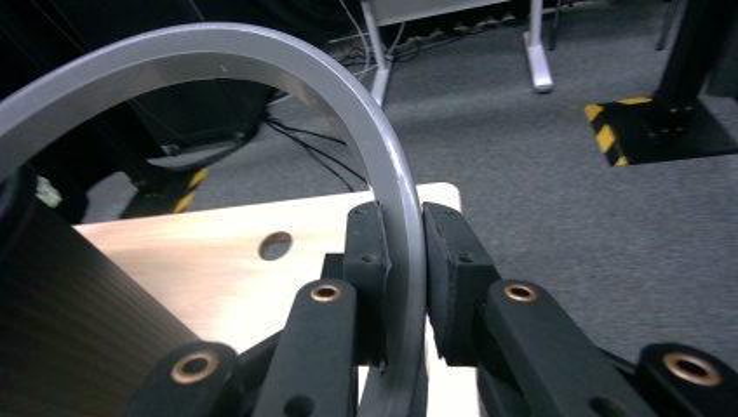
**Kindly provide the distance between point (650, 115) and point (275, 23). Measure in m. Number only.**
1.82

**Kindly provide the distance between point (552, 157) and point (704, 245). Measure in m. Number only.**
0.50

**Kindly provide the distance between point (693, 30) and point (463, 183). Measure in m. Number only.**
0.75

